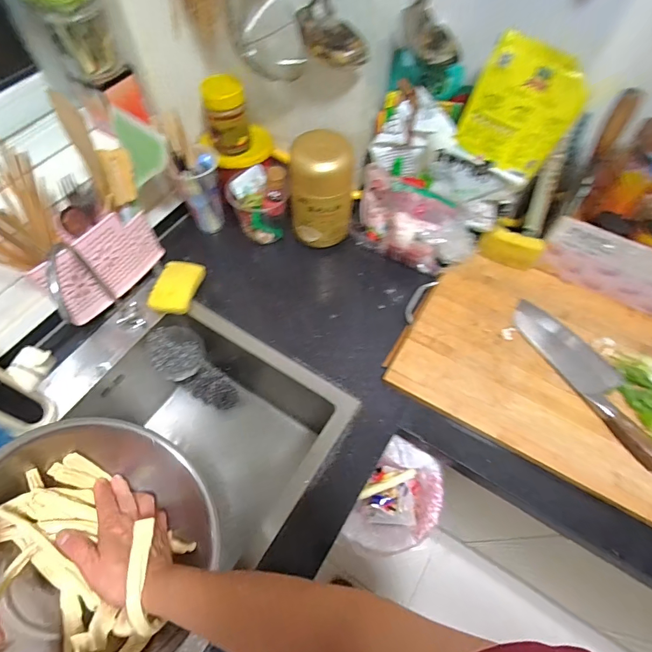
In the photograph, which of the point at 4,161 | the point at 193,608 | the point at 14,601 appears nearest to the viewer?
the point at 193,608

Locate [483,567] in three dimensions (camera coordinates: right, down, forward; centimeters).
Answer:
(43.7, 67.0, 110.0)

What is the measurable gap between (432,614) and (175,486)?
3.366 feet

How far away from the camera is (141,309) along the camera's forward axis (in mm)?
674

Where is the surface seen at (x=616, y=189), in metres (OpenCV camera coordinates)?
(0.470, -0.221, 0.649)

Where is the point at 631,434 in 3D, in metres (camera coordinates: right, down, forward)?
(0.440, 0.156, 0.574)

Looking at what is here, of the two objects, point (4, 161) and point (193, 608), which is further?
point (4, 161)

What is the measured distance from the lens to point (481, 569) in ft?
3.631

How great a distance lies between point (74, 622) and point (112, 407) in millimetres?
383

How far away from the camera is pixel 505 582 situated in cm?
107.7

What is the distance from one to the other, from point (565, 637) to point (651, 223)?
1044 millimetres

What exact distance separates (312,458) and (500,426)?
28.1cm

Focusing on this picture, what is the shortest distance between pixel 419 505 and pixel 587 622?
0.736 metres

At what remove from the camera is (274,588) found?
12.82 inches

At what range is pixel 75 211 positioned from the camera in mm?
594

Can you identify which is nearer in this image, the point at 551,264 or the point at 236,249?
the point at 551,264

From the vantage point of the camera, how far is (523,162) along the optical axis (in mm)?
615

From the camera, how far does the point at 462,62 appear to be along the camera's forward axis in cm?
59.8

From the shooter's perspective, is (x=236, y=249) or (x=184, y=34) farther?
(x=236, y=249)

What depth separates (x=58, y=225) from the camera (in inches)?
22.90

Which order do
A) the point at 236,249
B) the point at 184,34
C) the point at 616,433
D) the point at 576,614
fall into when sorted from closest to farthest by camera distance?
the point at 616,433, the point at 184,34, the point at 236,249, the point at 576,614

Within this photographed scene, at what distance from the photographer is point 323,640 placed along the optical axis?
286 millimetres

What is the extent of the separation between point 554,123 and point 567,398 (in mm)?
401
